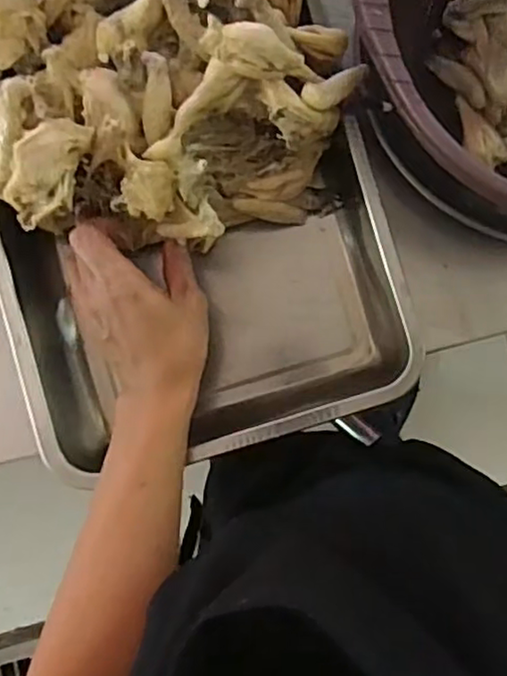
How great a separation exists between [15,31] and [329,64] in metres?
0.22

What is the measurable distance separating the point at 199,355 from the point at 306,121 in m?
0.18

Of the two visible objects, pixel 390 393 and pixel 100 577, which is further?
pixel 390 393

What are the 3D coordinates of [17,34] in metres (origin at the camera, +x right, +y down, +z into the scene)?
(-0.157, -0.208, 0.458)

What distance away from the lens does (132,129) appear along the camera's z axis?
17.99 inches

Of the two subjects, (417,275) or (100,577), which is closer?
(100,577)

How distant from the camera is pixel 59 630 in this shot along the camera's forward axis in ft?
1.33

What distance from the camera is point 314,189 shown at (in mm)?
535

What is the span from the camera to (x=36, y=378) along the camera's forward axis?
1.634 feet

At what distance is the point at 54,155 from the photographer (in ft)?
1.40

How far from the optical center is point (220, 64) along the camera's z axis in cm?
42.7

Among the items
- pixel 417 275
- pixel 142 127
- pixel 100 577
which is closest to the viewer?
pixel 100 577

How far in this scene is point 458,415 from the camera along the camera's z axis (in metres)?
1.37

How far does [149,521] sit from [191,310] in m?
0.15

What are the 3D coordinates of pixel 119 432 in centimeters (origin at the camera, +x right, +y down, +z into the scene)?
(-9.1, 6.5, 47.0)

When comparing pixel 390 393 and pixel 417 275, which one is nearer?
pixel 390 393

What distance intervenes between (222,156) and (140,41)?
95mm

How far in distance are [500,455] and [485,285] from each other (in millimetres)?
944

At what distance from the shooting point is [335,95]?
0.45m

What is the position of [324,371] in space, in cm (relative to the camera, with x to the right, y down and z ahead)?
(6.4, 2.8, 55.7)

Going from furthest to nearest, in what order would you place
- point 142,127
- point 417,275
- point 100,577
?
point 417,275
point 142,127
point 100,577

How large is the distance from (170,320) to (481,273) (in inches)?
10.89

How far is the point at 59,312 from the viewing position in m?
0.55
